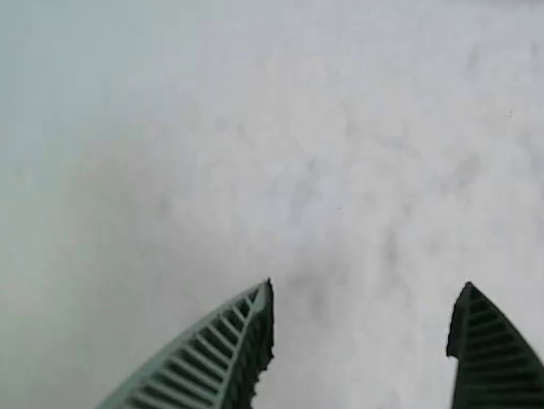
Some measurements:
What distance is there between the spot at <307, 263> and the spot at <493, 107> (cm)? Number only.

8.5

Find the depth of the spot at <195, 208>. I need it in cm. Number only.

17.8

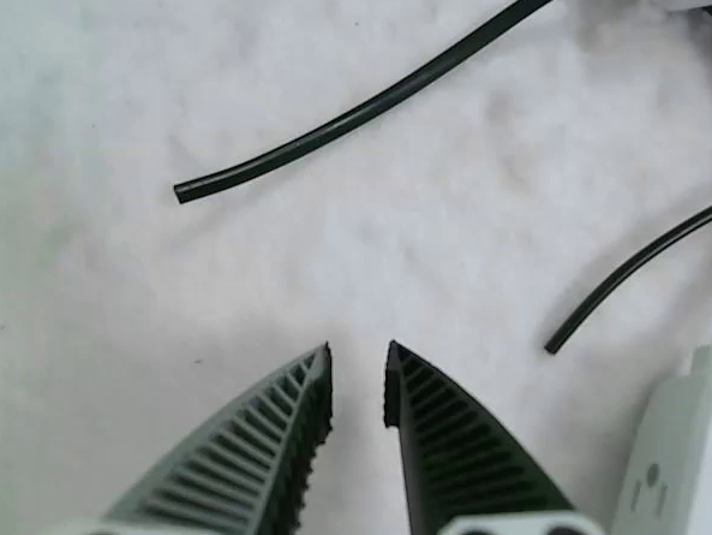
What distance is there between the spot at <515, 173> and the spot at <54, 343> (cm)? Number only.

11.8

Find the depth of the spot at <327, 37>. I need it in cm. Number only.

13.4

